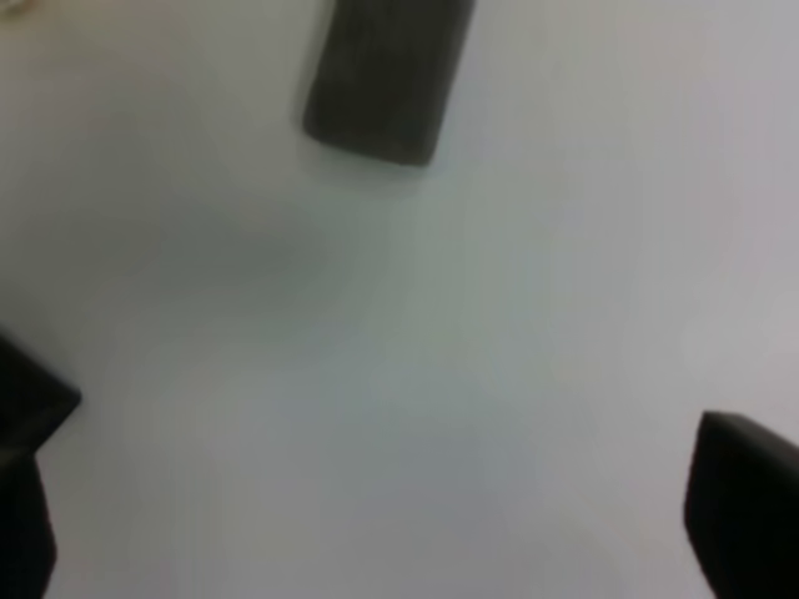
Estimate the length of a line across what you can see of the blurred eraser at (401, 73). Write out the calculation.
True size ≈ 5.3 cm
Opposite edges: (324, 53), (450, 86)
Size in the image = √((450 - 324)² + (86 - 53)²) = 130 px
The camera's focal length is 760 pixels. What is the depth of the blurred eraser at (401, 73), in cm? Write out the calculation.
Distance from the camera = focal length · true size / size in the image = 760 · 5.3 / 130 = 31.0 cm
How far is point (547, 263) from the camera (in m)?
0.323
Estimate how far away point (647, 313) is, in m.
0.321
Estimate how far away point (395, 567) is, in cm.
33.6
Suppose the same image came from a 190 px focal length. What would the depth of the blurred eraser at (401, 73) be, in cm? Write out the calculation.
Distance from the camera = focal length · true size / size in the image = 190 · 5.3 / 130 = 7.7 cm
